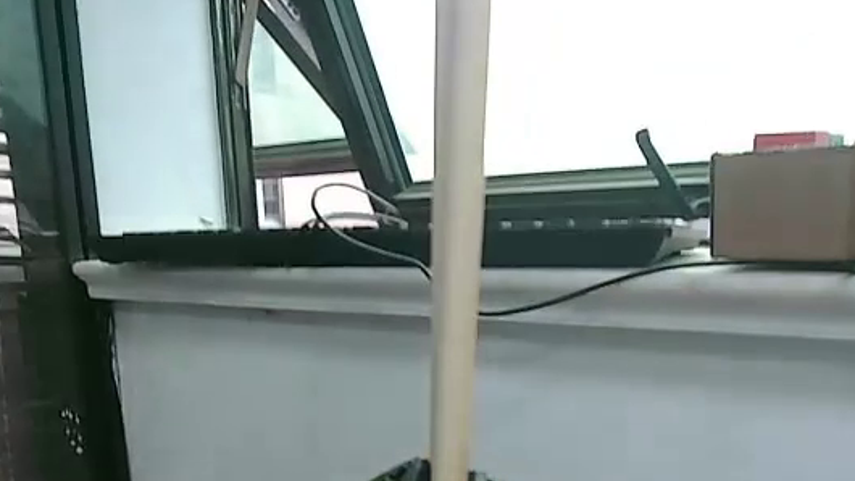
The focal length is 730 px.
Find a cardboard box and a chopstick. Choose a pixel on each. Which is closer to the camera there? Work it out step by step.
Cardboard box: pixel (852, 200), depth ≈ 30.6 cm
Chopstick: pixel (455, 249), depth ≈ 11.3 cm
Comparison: 11.3 < 30.6
Closer to the camera: chopstick
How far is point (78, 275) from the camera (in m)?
0.613
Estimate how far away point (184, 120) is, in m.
0.708
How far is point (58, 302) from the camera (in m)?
0.620
